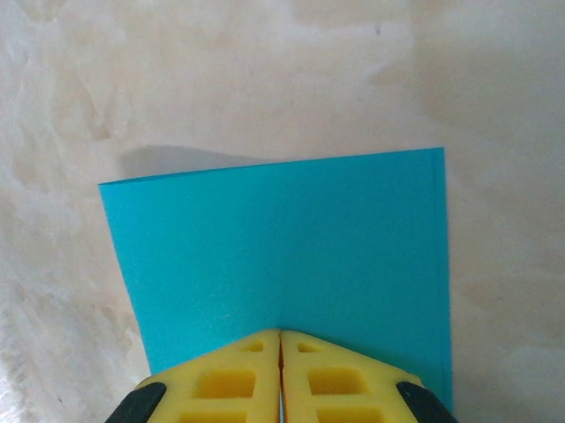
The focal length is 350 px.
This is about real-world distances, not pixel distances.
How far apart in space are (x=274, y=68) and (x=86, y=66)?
0.239ft

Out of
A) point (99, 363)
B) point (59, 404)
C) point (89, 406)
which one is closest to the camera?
point (99, 363)

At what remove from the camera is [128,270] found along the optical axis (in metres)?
0.119

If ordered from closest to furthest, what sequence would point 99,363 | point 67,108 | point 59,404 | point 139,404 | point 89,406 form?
point 139,404, point 67,108, point 99,363, point 89,406, point 59,404

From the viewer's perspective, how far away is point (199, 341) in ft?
0.360

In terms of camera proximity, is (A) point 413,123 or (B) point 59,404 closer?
(A) point 413,123

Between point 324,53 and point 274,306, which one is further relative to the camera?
point 274,306

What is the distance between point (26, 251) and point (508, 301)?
210 millimetres

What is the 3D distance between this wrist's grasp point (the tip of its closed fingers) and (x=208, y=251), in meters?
0.033

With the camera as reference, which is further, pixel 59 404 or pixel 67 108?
pixel 59 404

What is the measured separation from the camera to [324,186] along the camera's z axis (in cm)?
7.3

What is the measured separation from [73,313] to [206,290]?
0.105 metres

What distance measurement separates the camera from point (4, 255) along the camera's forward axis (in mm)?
197

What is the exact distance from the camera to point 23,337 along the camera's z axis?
0.715ft

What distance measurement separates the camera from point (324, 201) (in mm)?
73

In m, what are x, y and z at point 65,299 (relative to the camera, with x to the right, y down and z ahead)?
(-0.105, 0.041, 0.166)

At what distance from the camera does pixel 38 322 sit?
0.644 ft

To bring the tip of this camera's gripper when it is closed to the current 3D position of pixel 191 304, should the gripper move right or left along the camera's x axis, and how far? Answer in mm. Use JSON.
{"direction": "left", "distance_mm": 29}

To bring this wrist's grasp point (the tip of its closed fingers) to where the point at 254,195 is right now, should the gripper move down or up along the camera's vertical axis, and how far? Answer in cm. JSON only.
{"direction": "up", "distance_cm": 4.0}

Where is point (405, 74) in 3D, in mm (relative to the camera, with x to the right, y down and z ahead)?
(22, -25, 60)

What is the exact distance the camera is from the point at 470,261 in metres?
0.063

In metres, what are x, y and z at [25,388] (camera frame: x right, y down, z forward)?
(-0.184, 0.124, 0.245)

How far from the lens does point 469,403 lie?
69 mm

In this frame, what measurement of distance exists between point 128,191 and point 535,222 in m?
0.101

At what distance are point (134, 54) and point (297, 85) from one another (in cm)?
5.4

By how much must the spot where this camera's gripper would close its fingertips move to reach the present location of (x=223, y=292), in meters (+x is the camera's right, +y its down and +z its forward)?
(-0.017, -0.014, 0.003)
